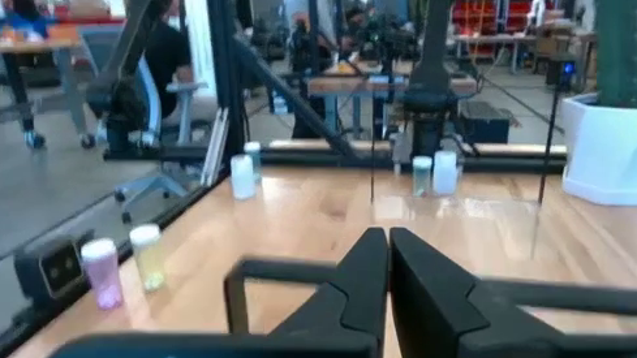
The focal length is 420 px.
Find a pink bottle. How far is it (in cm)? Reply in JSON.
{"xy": [99, 253], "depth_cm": 38.1}
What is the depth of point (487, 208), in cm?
49.1
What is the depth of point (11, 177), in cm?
345.6
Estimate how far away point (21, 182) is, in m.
3.320
